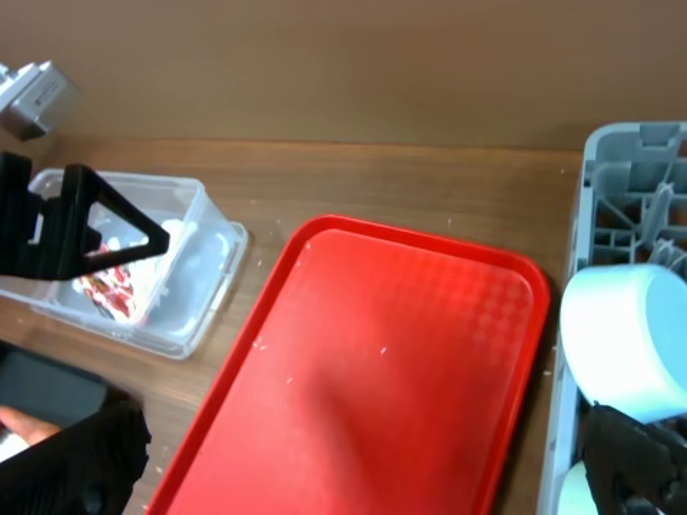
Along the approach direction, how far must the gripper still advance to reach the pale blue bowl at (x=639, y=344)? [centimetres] 16.9 centimetres.
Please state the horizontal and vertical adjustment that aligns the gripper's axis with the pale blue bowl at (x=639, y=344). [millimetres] Right by 172 millimetres, down by 99 millimetres.
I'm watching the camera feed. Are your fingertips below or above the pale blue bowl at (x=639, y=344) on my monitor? Below.
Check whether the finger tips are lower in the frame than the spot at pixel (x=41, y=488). No.
